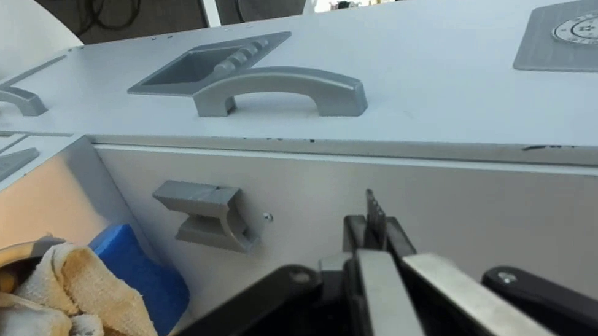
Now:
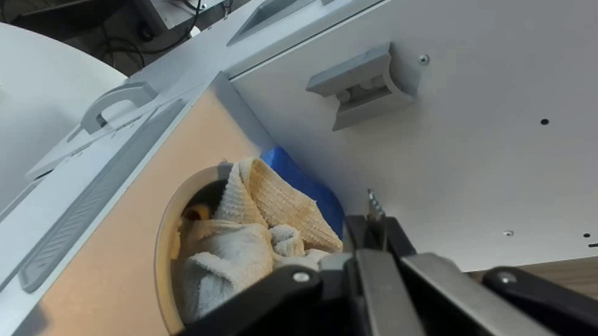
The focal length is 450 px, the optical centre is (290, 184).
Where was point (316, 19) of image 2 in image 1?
[177, 134]
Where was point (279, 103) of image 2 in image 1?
[138, 185]
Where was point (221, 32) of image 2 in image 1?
[148, 58]
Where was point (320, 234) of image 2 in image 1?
[135, 330]
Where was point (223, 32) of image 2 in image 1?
[147, 61]
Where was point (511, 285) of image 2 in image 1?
on the gripper
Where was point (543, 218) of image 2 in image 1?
out of view
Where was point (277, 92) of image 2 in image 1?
[137, 176]
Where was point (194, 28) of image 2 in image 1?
out of view
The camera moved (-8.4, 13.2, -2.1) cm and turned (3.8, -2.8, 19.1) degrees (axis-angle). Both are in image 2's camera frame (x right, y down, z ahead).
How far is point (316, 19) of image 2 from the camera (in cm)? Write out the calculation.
Same point in image 1: (177, 134)
Lens distortion: small
With the camera's turn undone = (177, 134) rotated by (-3.8, 2.8, -19.1) degrees = (195, 199)
Shift in y = 199 - 19 = 180 px
Pixels from centre = 199 - 184 = 15 px
Depth = (focal length × move down - pixels from centre × move ahead) / shift = (450 × 13.2 - 15 × (-2.1)) / 180 = (5940 - (-31.5)) / 180 = 5971.5 / 180 = 33.2 cm
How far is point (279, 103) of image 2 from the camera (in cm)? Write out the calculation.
Same point in image 1: (138, 185)
Lens distortion: small
With the camera's turn undone = (138, 185) rotated by (-3.8, 2.8, -19.1) degrees = (174, 260)
Shift in y = 260 - 103 = 157 px
Pixels from centre = 260 - 184 = 76 px
Depth = (focal length × move down - pixels from centre × move ahead) / shift = (450 × 13.2 - 76 × (-2.1)) / 157 = (5940 - (-159.6)) / 157 = 6099.6 / 157 = 38.9 cm
